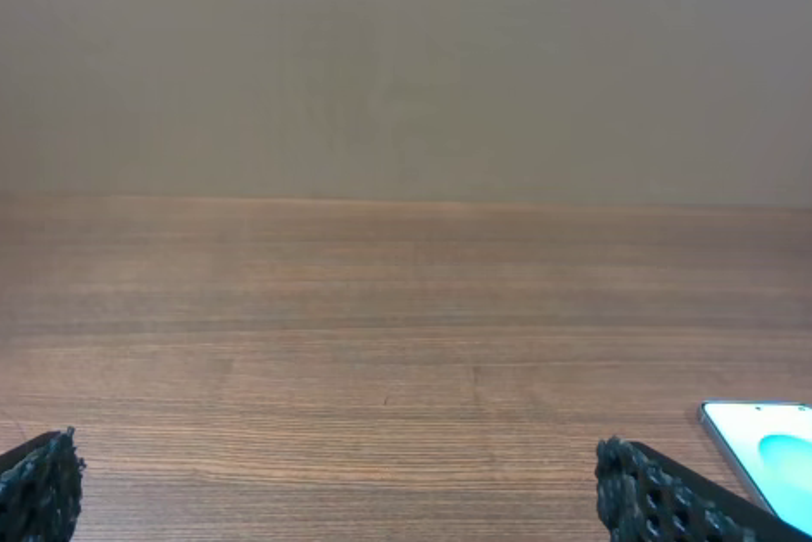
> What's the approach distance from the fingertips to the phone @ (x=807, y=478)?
14.6 cm
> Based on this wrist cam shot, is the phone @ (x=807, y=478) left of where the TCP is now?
no
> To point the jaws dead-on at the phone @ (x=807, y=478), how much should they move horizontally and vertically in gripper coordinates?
24.6 cm to the right; 16.0 cm down
